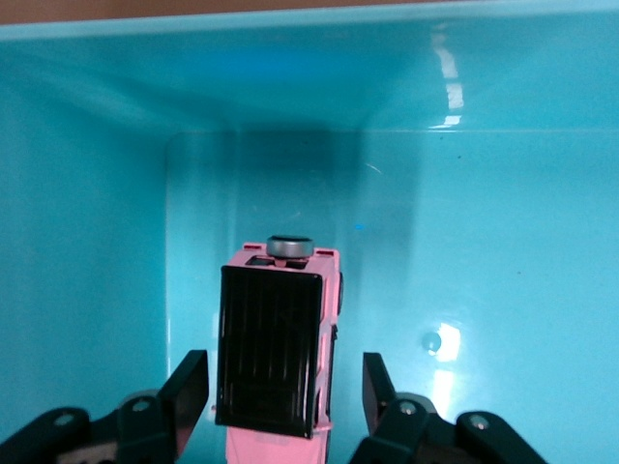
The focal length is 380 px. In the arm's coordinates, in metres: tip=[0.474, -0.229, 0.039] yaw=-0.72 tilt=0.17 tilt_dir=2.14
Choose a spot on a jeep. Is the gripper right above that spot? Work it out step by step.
Jeep: pixel (279, 362)
Where the gripper would land: (287, 369)
Offset right in the picture ≈ 0.001 m
Offset up in the picture ≈ 0.010 m
Picture right, in the arm's axes = (cos(yaw), sin(yaw)) = (cos(-0.72), sin(-0.72)) = (0.752, -0.659)
Picture up, in the arm's axes = (-sin(yaw), cos(yaw)) = (0.659, 0.752)
Move = offset right × picture right + offset up × picture up = 0.001 × (0.752, -0.659) + 0.010 × (0.659, 0.752) = (0.007, 0.007) m
Target = tip + move = (0.474, -0.229) + (0.007, 0.007) = (0.481, -0.222) m
Length of the move = √(0.007² + 0.007²) = 0.010 m
Lined up (within 0.02 m)? 0.010 < 0.02, so yes
